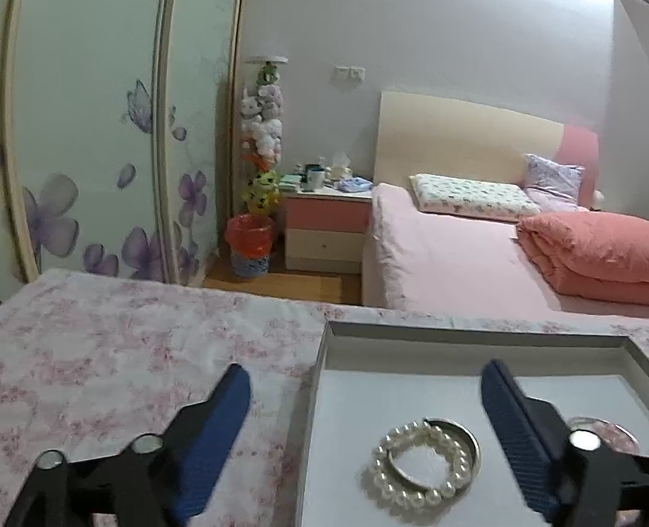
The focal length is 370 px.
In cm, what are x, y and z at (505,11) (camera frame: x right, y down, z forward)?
(102.9, -153.4, 167.3)

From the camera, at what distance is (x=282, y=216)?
82.07 inches

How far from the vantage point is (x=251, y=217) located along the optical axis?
6.696 ft

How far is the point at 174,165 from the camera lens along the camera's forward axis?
1486 millimetres

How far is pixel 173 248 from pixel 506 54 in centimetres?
209.7

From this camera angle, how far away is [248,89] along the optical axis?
189.3 cm

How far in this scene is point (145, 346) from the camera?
1.040 feet

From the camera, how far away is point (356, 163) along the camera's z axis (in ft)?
7.013

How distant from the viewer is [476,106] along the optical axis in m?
1.894

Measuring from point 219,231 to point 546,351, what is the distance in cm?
204.5

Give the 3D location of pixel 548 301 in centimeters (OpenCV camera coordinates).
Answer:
(71.1, 12.0, 103.7)

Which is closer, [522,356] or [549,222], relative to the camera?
[522,356]

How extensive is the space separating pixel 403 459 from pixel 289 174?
2014 mm

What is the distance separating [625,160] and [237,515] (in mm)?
2869

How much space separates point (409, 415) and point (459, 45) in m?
2.189

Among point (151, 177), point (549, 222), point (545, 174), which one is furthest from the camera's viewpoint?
point (545, 174)

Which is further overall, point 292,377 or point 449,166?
point 449,166

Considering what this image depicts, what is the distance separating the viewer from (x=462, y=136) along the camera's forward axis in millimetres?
1960

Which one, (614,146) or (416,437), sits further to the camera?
(614,146)

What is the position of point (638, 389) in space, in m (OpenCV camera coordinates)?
(0.305, 0.125, 0.256)

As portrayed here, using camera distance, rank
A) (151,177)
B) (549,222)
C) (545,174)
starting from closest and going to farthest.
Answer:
(549,222), (151,177), (545,174)

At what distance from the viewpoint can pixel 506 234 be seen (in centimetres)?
155.0

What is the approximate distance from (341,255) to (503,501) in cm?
184.1
